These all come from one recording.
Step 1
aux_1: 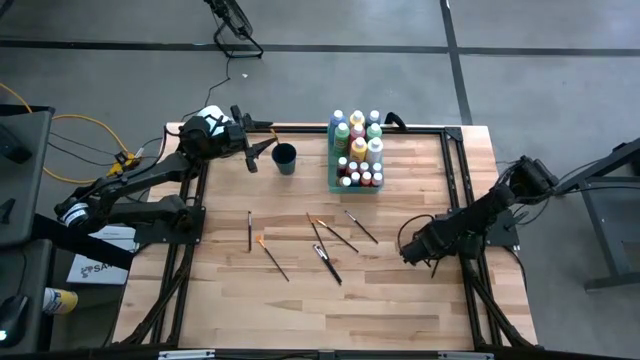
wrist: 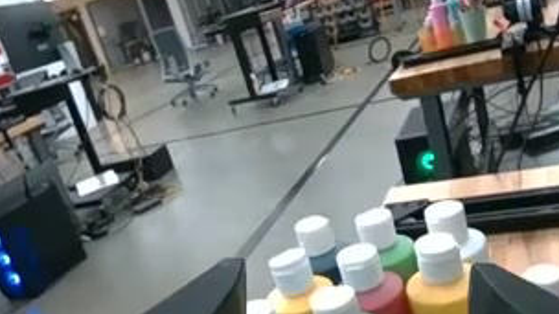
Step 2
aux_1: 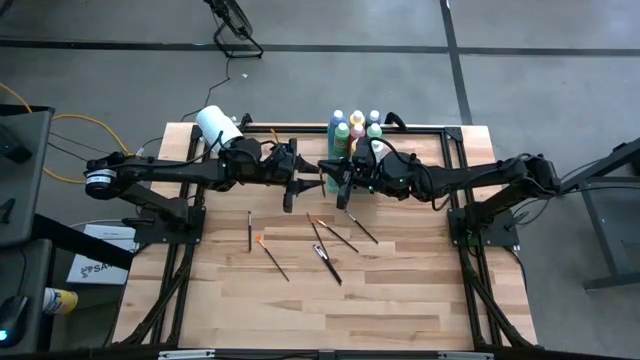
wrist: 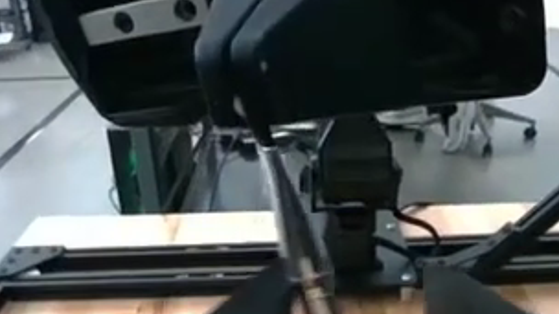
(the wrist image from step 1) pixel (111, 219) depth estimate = 3.9 m
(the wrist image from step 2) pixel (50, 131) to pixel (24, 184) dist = 0.7 m
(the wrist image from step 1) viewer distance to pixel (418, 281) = 0.4 m
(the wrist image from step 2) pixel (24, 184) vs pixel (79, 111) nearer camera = pixel (24, 184)
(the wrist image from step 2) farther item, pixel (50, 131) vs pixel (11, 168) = pixel (50, 131)
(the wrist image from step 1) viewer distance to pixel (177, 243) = 3.3 m
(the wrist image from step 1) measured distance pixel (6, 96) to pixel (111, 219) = 1.0 m
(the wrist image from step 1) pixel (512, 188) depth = 0.8 m
